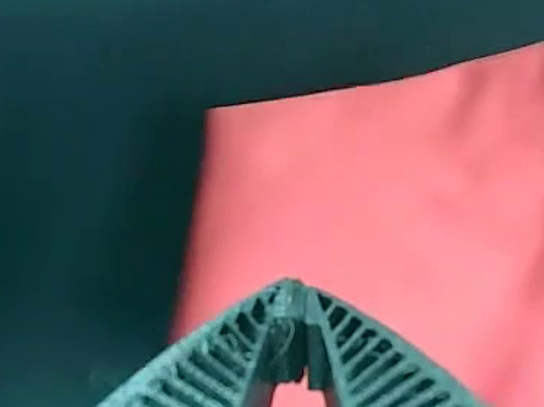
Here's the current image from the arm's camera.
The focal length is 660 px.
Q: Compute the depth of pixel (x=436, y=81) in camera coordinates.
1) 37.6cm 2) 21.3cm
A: 1
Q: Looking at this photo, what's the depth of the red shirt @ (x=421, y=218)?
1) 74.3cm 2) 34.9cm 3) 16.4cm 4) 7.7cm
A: 2
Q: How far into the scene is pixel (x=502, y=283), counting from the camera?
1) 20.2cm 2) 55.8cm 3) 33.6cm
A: 3
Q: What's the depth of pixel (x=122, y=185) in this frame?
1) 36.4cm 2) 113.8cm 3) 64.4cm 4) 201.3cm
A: 1
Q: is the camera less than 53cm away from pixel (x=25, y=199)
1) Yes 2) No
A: 1
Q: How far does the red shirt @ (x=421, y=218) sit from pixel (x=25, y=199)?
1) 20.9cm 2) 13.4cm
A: 1
